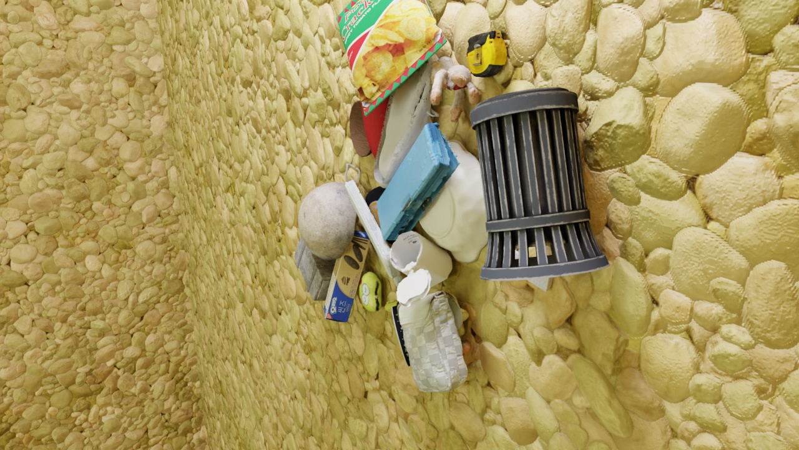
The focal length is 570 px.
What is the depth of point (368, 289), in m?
1.28
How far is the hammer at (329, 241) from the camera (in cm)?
135.3
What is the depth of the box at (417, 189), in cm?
98.5
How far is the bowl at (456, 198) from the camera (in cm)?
99.3
